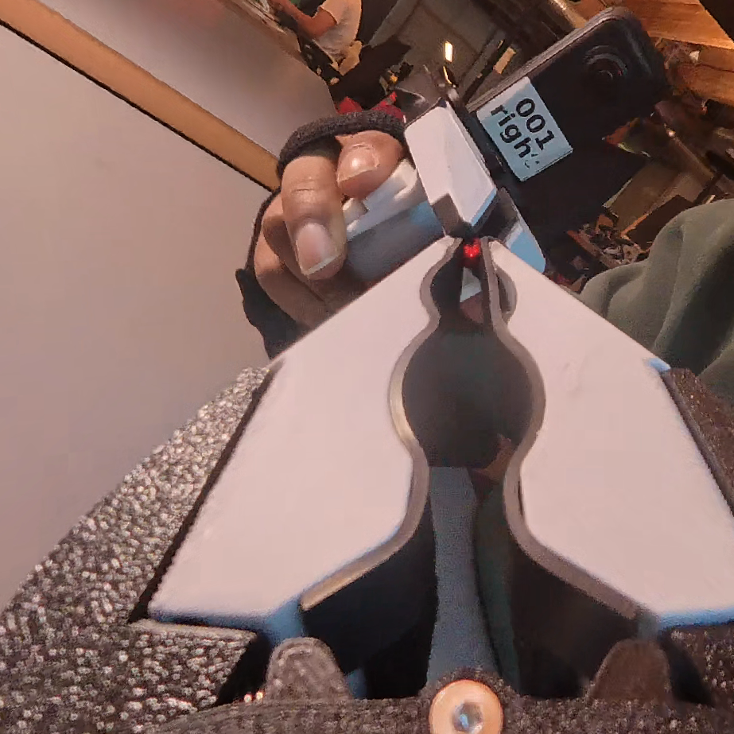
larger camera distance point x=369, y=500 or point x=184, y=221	Point x=184, y=221
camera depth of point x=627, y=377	0.090m
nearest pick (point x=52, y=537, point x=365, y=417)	Point x=365, y=417
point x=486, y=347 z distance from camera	0.373m
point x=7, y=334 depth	0.290m
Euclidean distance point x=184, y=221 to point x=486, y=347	0.243m
